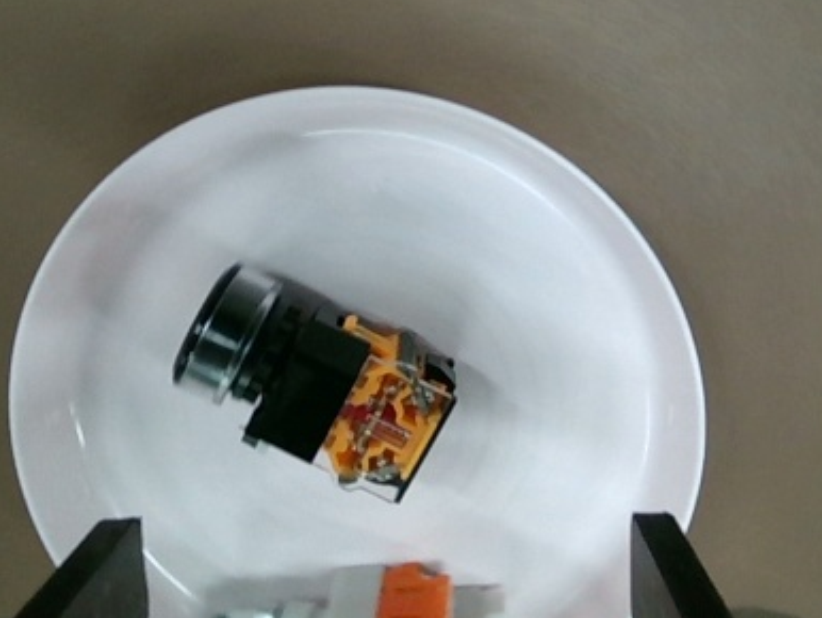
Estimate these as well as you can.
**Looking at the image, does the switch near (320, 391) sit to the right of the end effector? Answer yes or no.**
No

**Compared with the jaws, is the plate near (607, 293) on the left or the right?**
right

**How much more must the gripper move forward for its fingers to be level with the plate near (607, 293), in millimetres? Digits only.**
60

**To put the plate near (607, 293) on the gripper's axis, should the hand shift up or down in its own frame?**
up

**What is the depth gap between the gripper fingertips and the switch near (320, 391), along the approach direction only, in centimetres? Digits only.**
4

